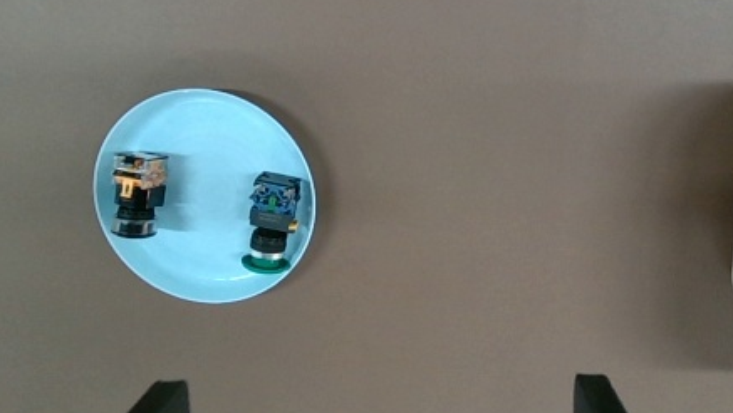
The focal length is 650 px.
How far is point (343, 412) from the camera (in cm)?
58.9
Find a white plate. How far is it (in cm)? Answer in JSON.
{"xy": [218, 140], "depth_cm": 53.0}
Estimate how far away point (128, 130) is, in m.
0.520
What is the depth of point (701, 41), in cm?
50.1
